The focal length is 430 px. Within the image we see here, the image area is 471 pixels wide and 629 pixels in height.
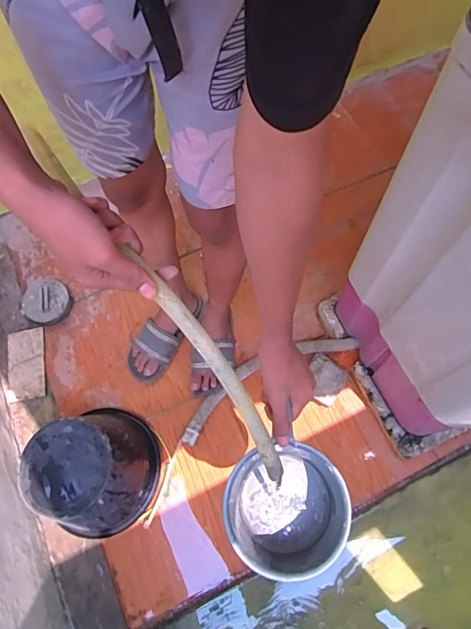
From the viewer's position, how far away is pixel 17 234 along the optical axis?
1.353m

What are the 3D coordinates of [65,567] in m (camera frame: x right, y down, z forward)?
(-0.392, 0.584, 0.994)

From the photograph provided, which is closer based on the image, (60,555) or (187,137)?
(187,137)

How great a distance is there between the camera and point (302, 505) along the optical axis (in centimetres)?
62.7

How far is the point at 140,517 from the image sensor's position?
1.003 meters

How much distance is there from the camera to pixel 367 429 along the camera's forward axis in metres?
1.087

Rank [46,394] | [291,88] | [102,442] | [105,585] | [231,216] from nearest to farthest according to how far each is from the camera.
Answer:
[291,88], [231,216], [102,442], [105,585], [46,394]

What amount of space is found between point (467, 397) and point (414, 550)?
48.3 centimetres

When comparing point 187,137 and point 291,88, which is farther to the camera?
point 187,137

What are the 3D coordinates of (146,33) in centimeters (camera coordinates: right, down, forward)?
(-9.9, -31.1, 47.7)

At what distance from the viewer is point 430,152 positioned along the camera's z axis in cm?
56.3

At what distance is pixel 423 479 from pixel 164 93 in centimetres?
100.0

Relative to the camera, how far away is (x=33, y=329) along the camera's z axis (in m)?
1.206

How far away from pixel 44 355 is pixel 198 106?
34.67 inches

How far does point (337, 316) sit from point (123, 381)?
0.594 meters

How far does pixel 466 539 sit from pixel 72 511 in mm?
871

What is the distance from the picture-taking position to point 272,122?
0.942 ft

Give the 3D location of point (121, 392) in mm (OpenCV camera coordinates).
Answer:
(-303, 205, 1140)

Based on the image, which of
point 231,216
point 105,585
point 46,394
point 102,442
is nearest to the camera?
point 231,216

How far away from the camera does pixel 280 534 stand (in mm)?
612

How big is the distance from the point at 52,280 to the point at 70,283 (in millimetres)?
49

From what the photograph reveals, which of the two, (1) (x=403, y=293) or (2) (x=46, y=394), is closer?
(1) (x=403, y=293)

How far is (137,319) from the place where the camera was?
122.4cm
